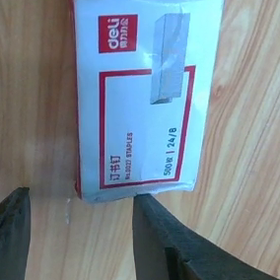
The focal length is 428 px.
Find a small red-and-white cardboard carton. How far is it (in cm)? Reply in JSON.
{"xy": [146, 104], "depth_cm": 12.2}
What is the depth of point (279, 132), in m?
0.15
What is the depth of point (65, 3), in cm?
11.4
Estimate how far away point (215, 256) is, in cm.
8.8
